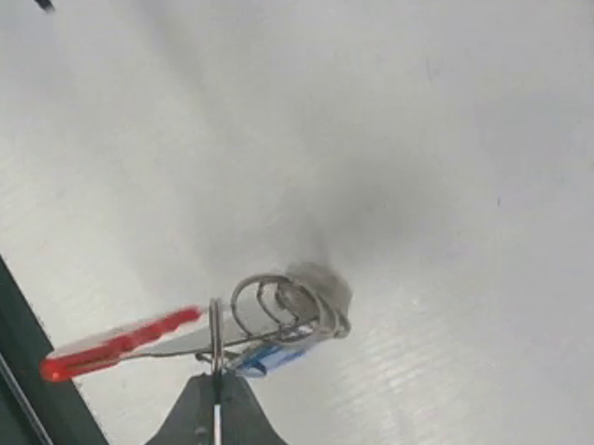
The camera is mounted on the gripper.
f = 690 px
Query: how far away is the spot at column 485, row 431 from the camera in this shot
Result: About 13 inches
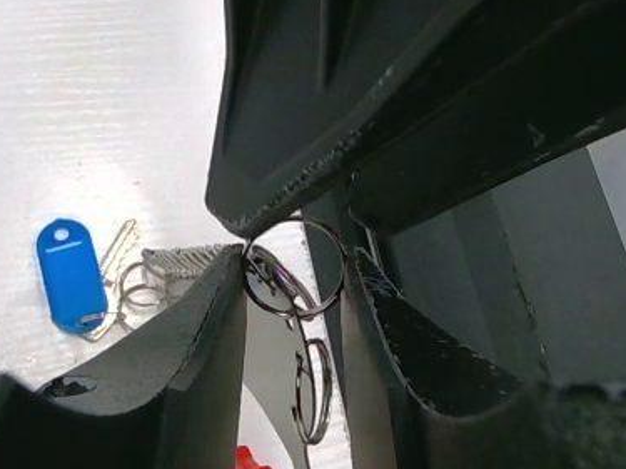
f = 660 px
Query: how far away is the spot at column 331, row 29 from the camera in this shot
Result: About 3 inches
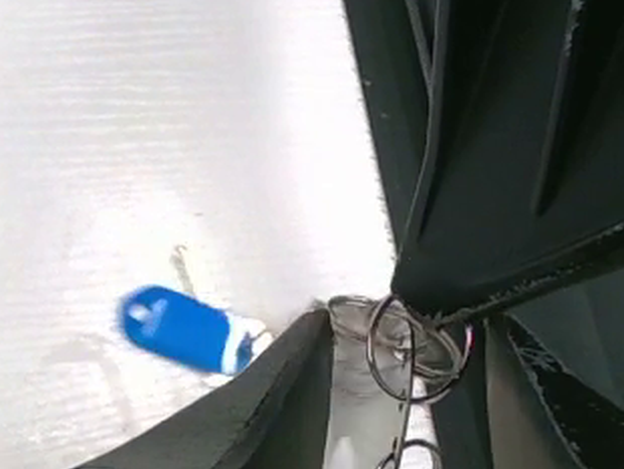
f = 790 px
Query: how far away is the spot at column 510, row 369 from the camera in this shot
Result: About 4 inches
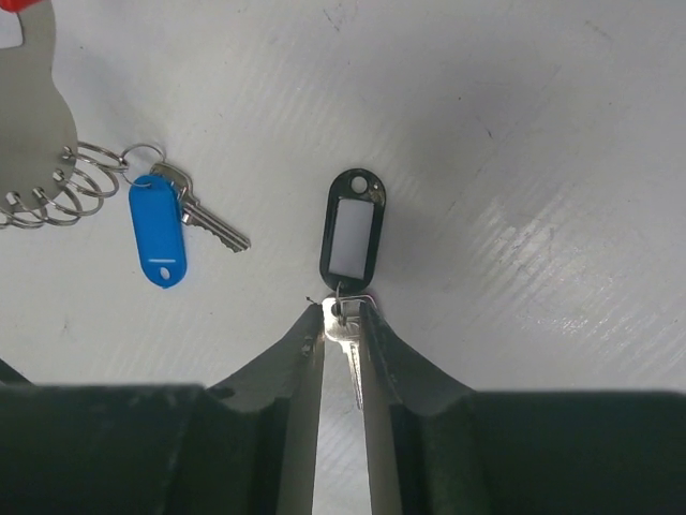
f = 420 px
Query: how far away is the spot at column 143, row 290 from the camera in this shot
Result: About 7 inches
